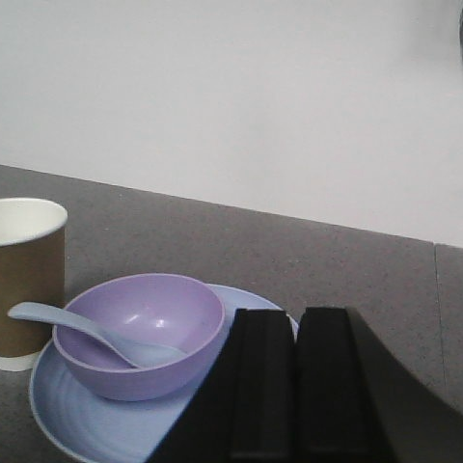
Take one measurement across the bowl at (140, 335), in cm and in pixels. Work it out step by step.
Real size ≈ 13.1 cm
Endpoints: (70, 370), (217, 297)
Apparent size = sqrt((217 - 70)^2 + (370 - 297)^2) = 164 px
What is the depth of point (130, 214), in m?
0.723
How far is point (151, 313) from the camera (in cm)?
45.2
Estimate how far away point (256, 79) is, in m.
0.703
